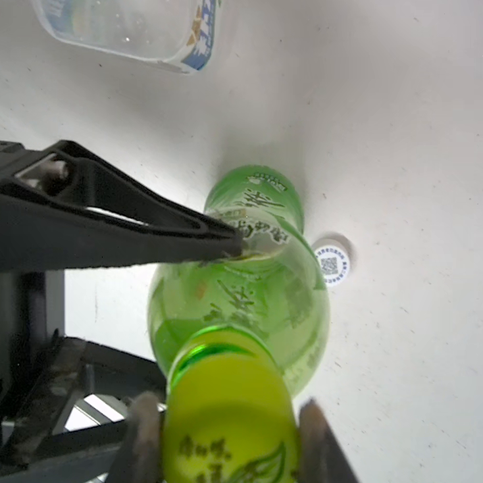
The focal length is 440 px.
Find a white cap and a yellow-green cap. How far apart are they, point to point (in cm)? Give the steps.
White cap: at (333, 254), depth ≈ 31.2 cm
Yellow-green cap: at (231, 437), depth ≈ 8.6 cm
Gap in the image plane ≈ 7.5 cm
Depth gap = 31.2 − 8.6 = 22.6 cm
Straight-line distance = √(gap in the image plane² + depth gap²) = √(7.5² + 22.6²) = 23.8 cm
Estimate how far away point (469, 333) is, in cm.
31.9
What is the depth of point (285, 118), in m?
0.31
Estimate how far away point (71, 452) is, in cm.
14.6
